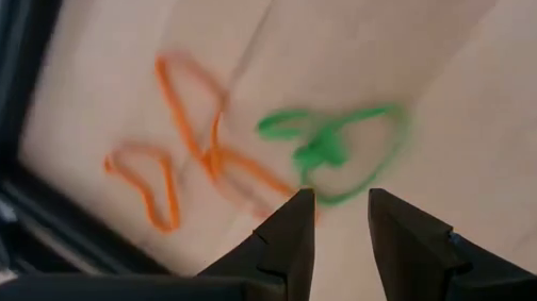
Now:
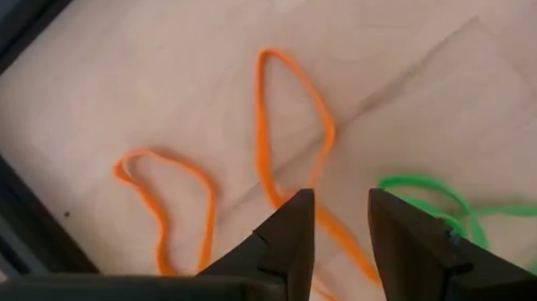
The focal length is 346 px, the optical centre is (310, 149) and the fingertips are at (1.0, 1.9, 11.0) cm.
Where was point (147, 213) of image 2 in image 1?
[133, 189]
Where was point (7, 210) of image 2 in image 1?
[52, 210]
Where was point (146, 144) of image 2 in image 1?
[116, 141]
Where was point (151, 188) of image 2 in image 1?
[130, 172]
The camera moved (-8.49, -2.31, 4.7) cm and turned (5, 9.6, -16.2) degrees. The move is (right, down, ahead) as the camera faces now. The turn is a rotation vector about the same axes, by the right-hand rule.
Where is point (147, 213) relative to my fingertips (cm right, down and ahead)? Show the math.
Match in image 1: (133, 189)
Lens distortion: small
Corrected for the turn = (133, 189) rotated by (-5, -9.6, 16.2) degrees = (42, 160)
Disparity in x = 42 - 147 = -105 px
Pixels from centre = 42 - 310 = -268 px
Depth = (focal length × move right - pixels from centre × move ahead) / disparity = (346 × (-8.49) - (-268) × 4.7) / (-105) = (-2937.54 - (-1259.6)) / (-105) = -1677.94 / (-105) = 16.0 cm
Right of the camera = (x - centre x) × depth / focal length = (147 - 310) × 16.0 / 346 = -7.5 cm
Down from the camera = (y - centre y) × depth / focal length = (213 - 149) × 16.0 / 346 = 3.0 cm
Offset = (right, down, depth) - fingertips = (-7.5, 3.0, 16.0) - (1.0, 1.9, 11.0) = (-8.5, 1.1, 5.0) cm
Between the fingers? no
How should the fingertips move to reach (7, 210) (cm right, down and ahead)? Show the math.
Match in image 1: (52, 210)
Lens distortion: small
Corrected for the turn = (52, 210) rotated by (-5, -9.6, 16.2) degrees = (-69, 157)
Disparity in x = -69 - 7 = -76 px
Pixels from centre = -69 - 310 = -379 px
Depth = (focal length × move right - pixels from centre × move ahead) / disparity = (346 × (-8.49) - (-379) × 4.7) / (-76) = (-2937.54 - (-1781.3)) / (-76) = -1156.24 / (-76) = 15.2 cm
Right of the camera ≈ -13.5 cm
Down from the camera ≈ 2.7 cm
Offset = (right, down, depth) - fingertips = (-13.5, 2.7, 15.2) - (1.0, 1.9, 11.0) = (-14.5, 0.8, 4.2) cm
Between the fingers? no
